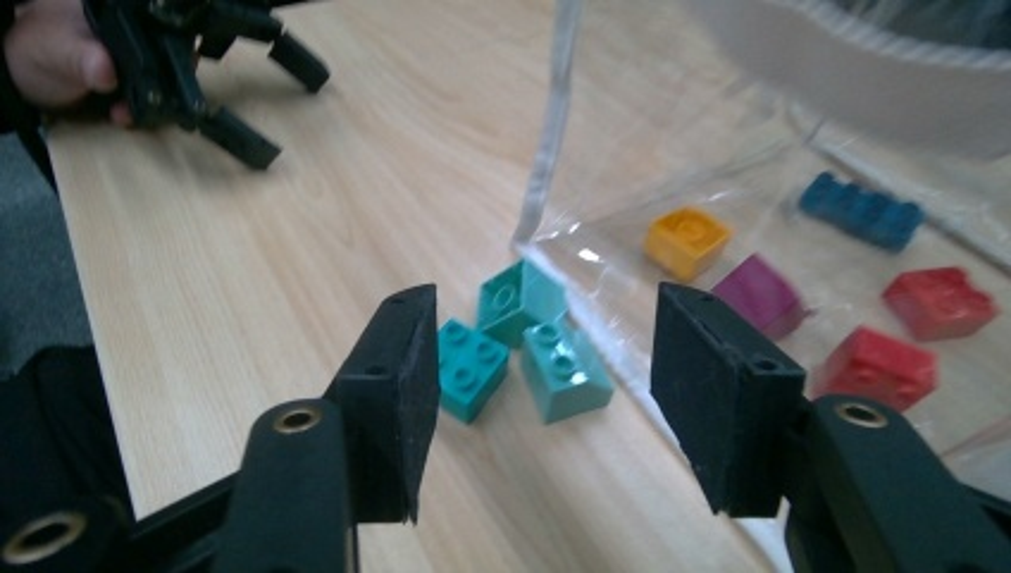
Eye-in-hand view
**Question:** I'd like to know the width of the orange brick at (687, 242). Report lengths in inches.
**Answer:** Approximately 1.4 inches.

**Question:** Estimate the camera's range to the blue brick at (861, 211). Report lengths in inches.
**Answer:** Approximately 12.0 inches.

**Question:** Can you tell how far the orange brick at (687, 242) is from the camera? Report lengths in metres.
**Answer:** Approximately 0.266 metres.

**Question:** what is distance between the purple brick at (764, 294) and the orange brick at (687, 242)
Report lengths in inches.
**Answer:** Approximately 1.8 inches.

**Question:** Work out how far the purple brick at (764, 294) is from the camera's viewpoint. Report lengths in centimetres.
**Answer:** Approximately 24.4 centimetres.

